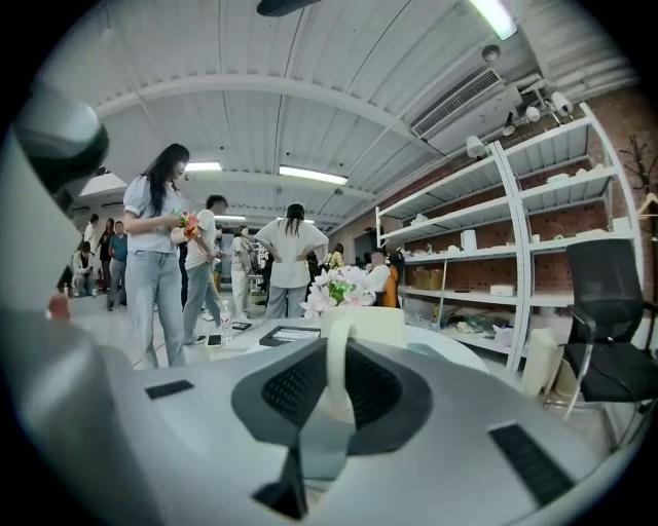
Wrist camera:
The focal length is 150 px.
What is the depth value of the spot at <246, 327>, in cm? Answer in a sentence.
Relative to the camera, the spot at <246, 327> sits at a depth of 102.8 centimeters.
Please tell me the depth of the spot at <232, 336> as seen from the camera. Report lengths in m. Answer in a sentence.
The camera sees the spot at <232, 336> at a depth of 0.852 meters.
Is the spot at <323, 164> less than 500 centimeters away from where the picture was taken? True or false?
true
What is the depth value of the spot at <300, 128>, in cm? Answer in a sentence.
In camera coordinates, the spot at <300, 128> has a depth of 198.8 centimeters.
